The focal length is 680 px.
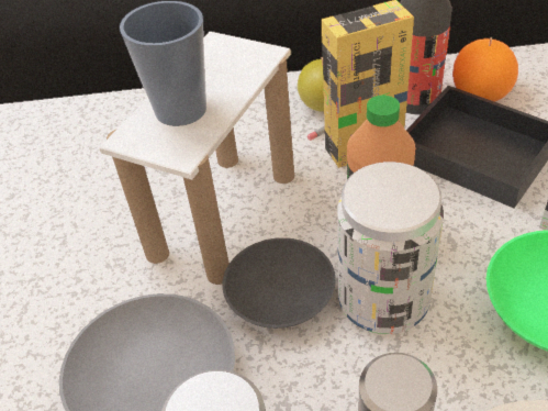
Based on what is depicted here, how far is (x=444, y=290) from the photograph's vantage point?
667mm

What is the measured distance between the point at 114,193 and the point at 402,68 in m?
0.354

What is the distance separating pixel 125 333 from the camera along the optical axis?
0.649 meters

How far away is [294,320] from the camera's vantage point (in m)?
0.645

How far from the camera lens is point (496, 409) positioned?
1.833ft

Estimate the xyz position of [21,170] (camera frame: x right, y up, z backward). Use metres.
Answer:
(-0.302, 0.041, -0.840)

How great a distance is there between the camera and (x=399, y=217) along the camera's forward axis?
54.3 cm

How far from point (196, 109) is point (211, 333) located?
0.671 feet

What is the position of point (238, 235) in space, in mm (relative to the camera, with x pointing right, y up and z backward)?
(-38, -33, -740)

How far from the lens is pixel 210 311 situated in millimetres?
636

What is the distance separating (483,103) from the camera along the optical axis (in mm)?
825

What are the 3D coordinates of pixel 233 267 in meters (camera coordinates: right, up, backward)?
(-0.040, -0.062, -0.681)

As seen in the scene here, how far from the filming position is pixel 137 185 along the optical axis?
0.642 metres

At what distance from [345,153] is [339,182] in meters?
0.035

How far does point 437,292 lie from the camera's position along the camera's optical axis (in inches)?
26.20
